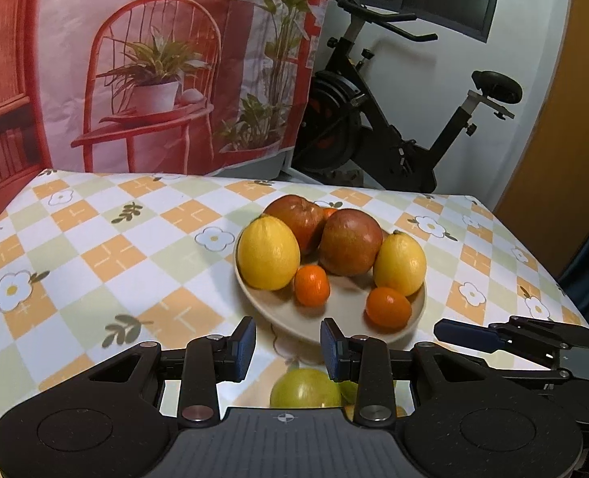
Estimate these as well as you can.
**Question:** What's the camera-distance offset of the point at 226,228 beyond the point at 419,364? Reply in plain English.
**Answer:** by 266 mm

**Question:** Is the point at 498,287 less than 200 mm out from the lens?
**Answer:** nope

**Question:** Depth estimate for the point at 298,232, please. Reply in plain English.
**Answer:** I'd say 292 mm.

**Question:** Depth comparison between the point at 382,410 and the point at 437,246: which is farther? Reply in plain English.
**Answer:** The more distant is the point at 437,246.

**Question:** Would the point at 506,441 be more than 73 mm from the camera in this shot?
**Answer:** nope

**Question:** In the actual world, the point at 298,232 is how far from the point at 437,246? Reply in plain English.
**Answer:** That's roughly 238 mm.

